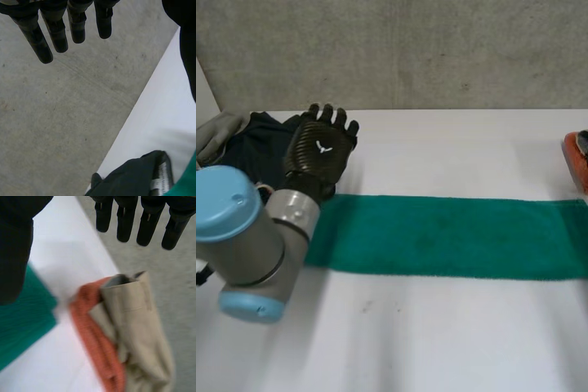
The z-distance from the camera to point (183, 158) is 25.9 cm.
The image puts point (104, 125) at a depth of 63.0 cm.
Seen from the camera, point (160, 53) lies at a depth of 69.5 cm.
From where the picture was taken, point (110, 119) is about 63.6 cm away.
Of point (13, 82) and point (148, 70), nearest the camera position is point (13, 82).
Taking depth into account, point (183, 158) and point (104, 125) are 38.9 cm apart.
